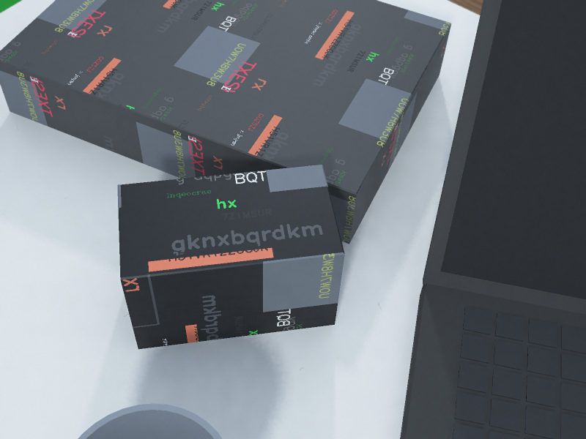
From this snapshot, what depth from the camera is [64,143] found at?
1.839 feet

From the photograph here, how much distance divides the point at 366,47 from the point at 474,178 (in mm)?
151

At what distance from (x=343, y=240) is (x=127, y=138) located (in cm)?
16.3

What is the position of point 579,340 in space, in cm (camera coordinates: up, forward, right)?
(-7.1, 45.9, 16.7)

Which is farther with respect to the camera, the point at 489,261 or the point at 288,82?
the point at 288,82

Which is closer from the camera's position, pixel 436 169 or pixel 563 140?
pixel 563 140

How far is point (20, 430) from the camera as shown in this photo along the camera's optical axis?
0.43m

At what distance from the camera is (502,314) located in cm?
46.8

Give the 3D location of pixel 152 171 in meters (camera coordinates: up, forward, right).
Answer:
(0.033, 0.546, -0.098)

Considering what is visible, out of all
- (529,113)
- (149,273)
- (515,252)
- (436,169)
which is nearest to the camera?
(149,273)

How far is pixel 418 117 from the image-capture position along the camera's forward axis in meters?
0.59

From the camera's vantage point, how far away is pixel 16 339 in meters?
0.46

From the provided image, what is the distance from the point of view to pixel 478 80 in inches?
17.15

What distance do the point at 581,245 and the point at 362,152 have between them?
14.2 centimetres

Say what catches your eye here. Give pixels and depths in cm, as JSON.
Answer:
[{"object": "box", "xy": [229, 255], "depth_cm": 41.2}]

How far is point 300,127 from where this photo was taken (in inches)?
19.88

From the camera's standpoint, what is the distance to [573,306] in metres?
0.47

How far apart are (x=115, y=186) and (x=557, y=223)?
289 mm
